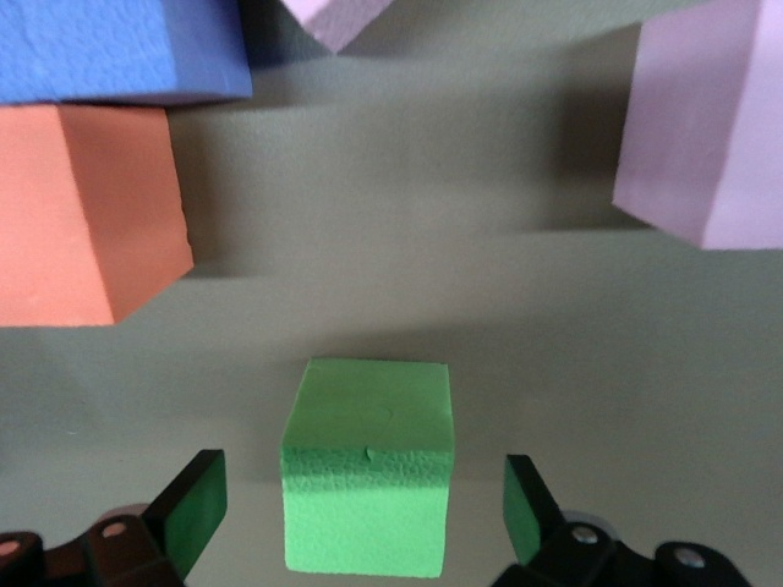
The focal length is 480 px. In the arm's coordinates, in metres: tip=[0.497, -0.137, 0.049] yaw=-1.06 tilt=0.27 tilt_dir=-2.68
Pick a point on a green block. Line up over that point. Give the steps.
Green block: at (367, 478)
Going straight down, the gripper lands at: (365, 477)
Error right in the picture ≈ 0.001 m
Error up in the picture ≈ 0.003 m
Picture right, in the arm's axes = (cos(yaw), sin(yaw)) = (cos(-1.06), sin(-1.06)) = (0.489, -0.872)
Picture up, in the arm's axes = (-sin(yaw), cos(yaw)) = (0.872, 0.489)
Move = error right × picture right + error up × picture up = 0.001 × (0.489, -0.872) + 0.003 × (0.872, 0.489) = (0.003, 0.001) m
Target = tip + move = (0.497, -0.137) + (0.003, 0.001) = (0.500, -0.136) m
Length of the move = √(0.003² + 0.001²) = 0.003 m
Lined up already (within 0.02 m)? 0.003 < 0.02, so yes
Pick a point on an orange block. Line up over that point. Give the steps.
Orange block: at (85, 214)
Going straight down, the gripper lands at: (365, 477)
Error right in the picture ≈ -0.073 m
Error up in the picture ≈ 0.094 m
Picture right, in the arm's axes = (cos(yaw), sin(yaw)) = (cos(-1.06), sin(-1.06)) = (0.489, -0.872)
Picture up, in the arm's axes = (-sin(yaw), cos(yaw)) = (0.872, 0.489)
Move = error right × picture right + error up × picture up = -0.073 × (0.489, -0.872) + 0.094 × (0.872, 0.489) = (0.046, 0.110) m
Target = tip + move = (0.497, -0.137) + (0.046, 0.110) = (0.543, -0.027) m
Length of the move = √(0.046² + 0.110²) = 0.119 m
Lined up already (within 0.02 m)? 0.119 ≥ 0.02, so no
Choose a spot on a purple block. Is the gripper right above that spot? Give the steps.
Purple block: at (702, 122)
Going straight down, the gripper lands at: (365, 477)
Error right in the picture ≈ 0.097 m
Error up in the picture ≈ 0.114 m
Picture right, in the arm's axes = (cos(yaw), sin(yaw)) = (cos(-1.06), sin(-1.06)) = (0.489, -0.872)
Picture up, in the arm's axes = (-sin(yaw), cos(yaw)) = (0.872, 0.489)
Move = error right × picture right + error up × picture up = 0.097 × (0.489, -0.872) + 0.114 × (0.872, 0.489) = (0.147, -0.029) m
Target = tip + move = (0.497, -0.137) + (0.147, -0.029) = (0.644, -0.166) m
Length of the move = √(0.147² + (-0.029)²) = 0.150 m
Lined up (within 0.02 m)? 0.150 ≥ 0.02, so no
